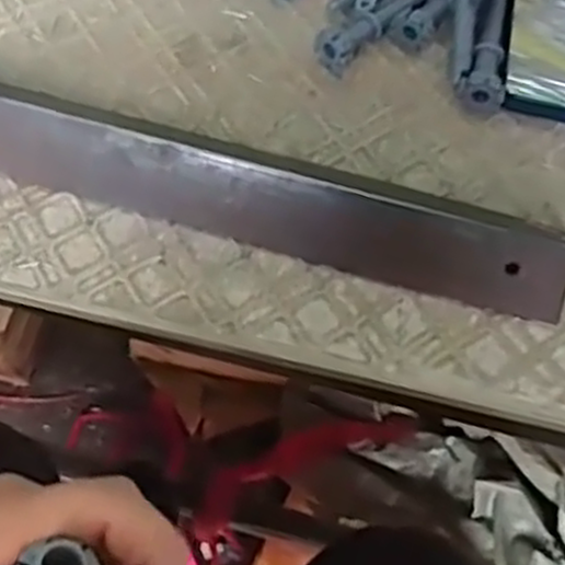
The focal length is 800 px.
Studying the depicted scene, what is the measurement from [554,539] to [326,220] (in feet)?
2.17

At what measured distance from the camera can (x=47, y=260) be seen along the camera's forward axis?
1.129 feet

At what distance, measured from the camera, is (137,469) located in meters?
1.03

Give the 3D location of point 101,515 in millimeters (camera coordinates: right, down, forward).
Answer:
(-52, 65, 233)

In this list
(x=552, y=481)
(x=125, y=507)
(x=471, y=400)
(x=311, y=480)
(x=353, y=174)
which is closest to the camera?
(x=125, y=507)

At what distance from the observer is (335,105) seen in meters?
0.39

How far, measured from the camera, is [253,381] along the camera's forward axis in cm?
107.8

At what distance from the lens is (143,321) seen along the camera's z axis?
13.35 inches

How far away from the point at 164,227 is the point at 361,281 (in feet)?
0.30

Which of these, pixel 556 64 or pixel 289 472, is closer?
pixel 556 64

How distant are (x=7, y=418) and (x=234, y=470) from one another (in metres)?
0.31

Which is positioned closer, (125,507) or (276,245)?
(125,507)

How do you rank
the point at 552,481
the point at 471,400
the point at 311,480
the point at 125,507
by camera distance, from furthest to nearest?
the point at 311,480
the point at 552,481
the point at 471,400
the point at 125,507

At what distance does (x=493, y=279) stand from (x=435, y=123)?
0.287 feet

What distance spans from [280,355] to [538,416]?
10.5cm

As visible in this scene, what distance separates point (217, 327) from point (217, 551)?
0.73 metres

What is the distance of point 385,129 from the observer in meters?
0.39

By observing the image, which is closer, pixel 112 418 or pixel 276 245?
pixel 276 245

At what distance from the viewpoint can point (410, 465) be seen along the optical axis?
0.99 m

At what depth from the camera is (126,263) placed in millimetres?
347

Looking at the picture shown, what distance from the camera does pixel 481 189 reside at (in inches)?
14.81

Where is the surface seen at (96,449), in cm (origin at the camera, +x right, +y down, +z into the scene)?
(-24.0, 21.2, 104.4)

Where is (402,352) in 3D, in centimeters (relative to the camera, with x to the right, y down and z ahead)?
(4.9, 2.8, 34.3)
